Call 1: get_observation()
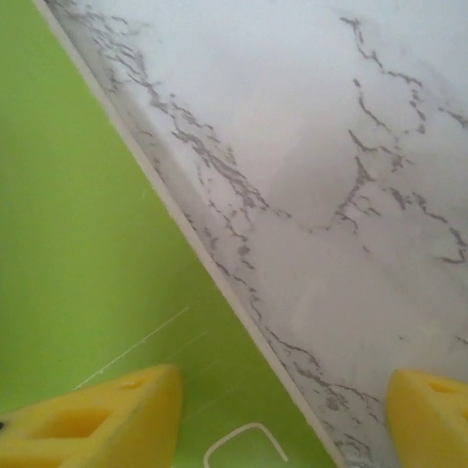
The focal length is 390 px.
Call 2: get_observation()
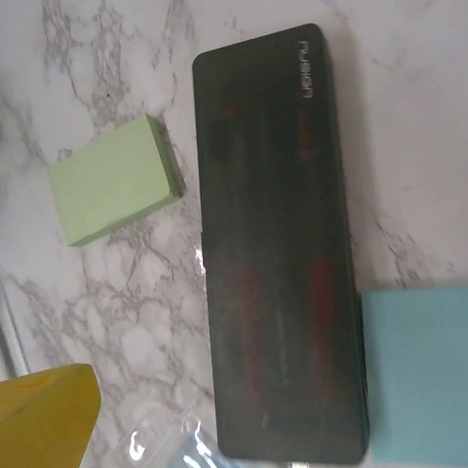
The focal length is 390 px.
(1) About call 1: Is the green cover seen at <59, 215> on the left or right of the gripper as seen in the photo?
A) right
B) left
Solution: B
